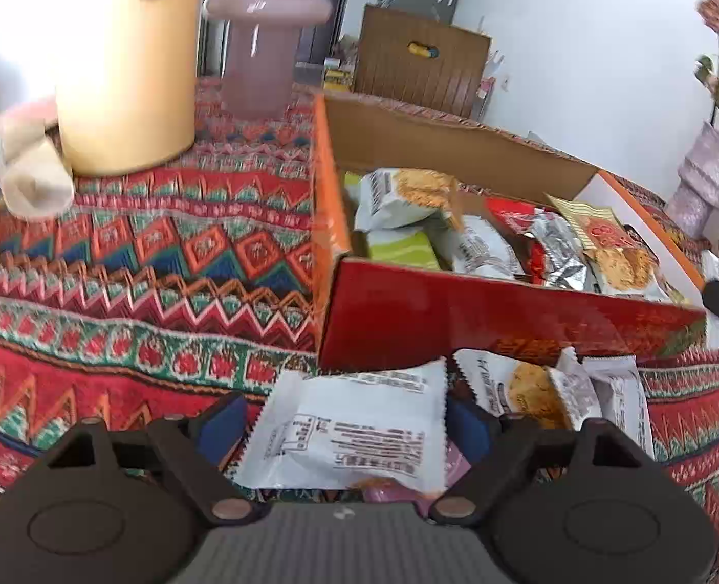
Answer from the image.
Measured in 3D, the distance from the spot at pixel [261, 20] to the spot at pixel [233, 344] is 351 mm.
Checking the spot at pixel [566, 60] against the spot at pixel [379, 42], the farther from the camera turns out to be the spot at pixel [566, 60].
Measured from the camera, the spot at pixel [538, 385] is 176 mm away.
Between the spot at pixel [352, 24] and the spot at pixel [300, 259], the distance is 4235 mm.
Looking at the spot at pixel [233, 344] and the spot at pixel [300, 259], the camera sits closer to the spot at pixel [233, 344].
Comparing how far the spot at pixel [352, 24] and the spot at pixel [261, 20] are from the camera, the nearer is the spot at pixel [261, 20].
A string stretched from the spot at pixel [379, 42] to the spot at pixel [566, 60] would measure 818 mm.
